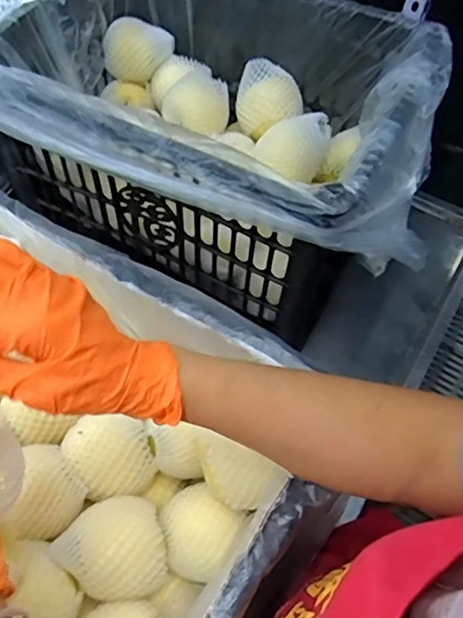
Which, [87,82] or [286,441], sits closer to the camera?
[286,441]

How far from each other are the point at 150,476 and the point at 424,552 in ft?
1.053

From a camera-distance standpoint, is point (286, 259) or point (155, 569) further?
point (286, 259)

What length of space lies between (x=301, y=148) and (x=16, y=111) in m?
0.342

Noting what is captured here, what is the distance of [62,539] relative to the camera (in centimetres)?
45.8

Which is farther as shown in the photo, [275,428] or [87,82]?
[87,82]

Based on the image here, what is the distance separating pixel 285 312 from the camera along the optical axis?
68.7 centimetres

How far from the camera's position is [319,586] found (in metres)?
0.401

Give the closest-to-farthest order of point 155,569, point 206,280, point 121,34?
point 155,569 → point 206,280 → point 121,34

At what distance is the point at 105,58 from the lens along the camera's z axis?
81.9 centimetres

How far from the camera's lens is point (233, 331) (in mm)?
460

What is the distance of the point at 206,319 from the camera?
0.469 m

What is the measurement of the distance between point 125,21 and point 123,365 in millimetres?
629

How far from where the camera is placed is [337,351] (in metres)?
0.773

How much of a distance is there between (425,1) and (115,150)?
0.381 m

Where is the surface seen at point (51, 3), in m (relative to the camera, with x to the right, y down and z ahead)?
(-0.222, -0.374, 0.688)

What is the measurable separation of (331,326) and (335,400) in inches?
15.49

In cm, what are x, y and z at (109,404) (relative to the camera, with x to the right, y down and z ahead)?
(-8.0, 6.3, 34.6)

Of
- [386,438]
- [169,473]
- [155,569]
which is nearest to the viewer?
[386,438]

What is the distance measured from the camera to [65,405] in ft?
1.104

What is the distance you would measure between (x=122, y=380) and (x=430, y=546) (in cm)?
20.2

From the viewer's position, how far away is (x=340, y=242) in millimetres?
551

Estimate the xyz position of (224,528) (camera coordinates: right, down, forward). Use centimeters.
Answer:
(-0.6, 19.7, 47.4)
